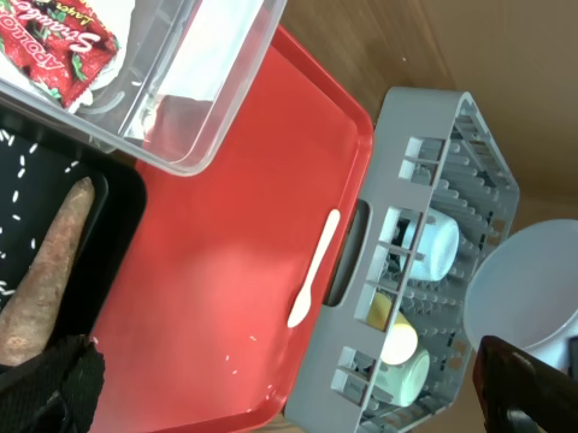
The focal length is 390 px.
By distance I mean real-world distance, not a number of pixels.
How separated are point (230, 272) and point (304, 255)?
0.371 ft

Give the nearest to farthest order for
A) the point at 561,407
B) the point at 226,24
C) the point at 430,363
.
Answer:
the point at 561,407 → the point at 226,24 → the point at 430,363

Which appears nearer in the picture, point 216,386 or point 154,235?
point 154,235

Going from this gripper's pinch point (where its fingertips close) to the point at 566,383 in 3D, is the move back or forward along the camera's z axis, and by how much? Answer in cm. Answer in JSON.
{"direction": "back", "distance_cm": 2.8}

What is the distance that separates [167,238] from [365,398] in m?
0.301

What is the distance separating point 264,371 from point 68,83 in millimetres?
373

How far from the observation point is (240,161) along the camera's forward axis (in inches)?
14.59

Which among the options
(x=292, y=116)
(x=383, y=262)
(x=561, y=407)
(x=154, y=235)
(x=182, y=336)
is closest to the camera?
(x=561, y=407)

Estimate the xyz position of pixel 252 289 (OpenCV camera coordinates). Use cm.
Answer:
(-3.9, 7.8, 42.0)

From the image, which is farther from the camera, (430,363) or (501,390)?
(430,363)

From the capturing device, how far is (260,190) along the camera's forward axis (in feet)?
1.303

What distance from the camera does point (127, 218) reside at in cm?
27.0

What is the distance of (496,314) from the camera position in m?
0.402

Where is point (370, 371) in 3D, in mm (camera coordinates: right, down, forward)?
(96, 184, 462)

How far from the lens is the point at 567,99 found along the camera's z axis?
60.6 centimetres

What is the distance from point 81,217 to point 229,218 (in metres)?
0.142

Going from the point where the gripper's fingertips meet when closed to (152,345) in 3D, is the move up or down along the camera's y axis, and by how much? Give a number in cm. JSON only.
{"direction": "down", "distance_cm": 8.0}

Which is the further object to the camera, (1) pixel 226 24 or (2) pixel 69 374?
(1) pixel 226 24

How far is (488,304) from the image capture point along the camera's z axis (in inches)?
16.36

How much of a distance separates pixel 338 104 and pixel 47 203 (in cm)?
32.0

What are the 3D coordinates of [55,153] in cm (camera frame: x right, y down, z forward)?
(-15.2, -4.1, 25.4)

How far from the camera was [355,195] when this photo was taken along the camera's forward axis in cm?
50.5

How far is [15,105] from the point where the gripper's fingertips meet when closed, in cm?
22.0

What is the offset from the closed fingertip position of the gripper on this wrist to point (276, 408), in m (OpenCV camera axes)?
(-0.015, 0.205, 0.389)

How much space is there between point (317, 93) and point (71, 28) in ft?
0.857

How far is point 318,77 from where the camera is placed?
1.359ft

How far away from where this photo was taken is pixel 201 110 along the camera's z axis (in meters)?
0.237
